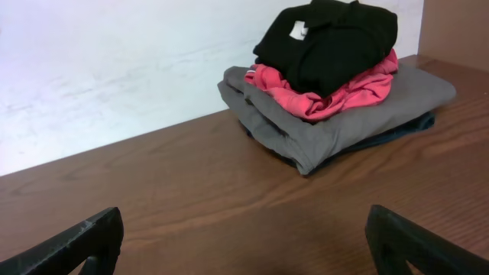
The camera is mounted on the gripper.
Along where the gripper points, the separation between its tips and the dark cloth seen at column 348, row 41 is 11.0 inches.
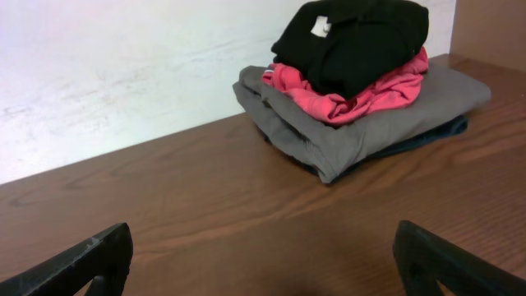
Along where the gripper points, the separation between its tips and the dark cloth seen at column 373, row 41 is 10.9 inches.
